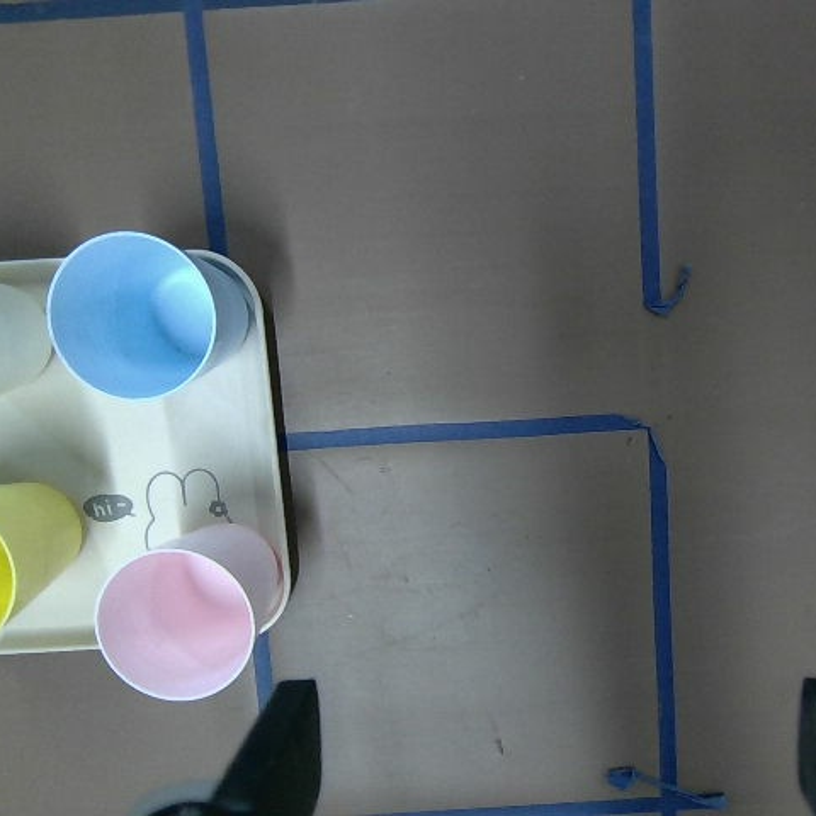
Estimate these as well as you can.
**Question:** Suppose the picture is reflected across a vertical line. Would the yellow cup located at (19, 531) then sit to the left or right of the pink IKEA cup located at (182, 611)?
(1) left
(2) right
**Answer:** (2)

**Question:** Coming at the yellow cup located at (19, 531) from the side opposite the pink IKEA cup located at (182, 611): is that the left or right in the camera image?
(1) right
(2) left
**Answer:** (2)

